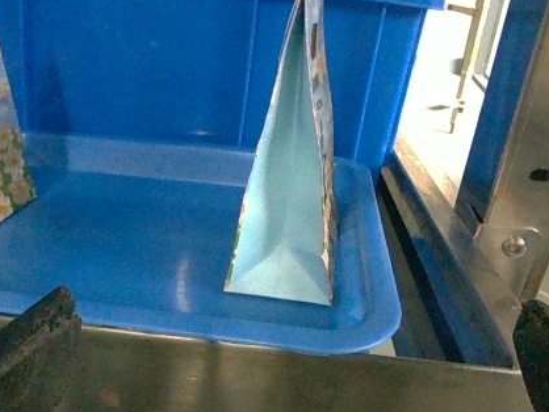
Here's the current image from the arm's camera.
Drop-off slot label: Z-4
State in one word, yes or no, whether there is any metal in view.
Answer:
Yes
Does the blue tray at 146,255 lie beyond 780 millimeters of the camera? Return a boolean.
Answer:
false
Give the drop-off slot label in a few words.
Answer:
Slot Z-4
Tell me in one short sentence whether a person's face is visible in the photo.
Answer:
No, there is no person's face in view.
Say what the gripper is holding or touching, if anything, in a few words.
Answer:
Nothing visible
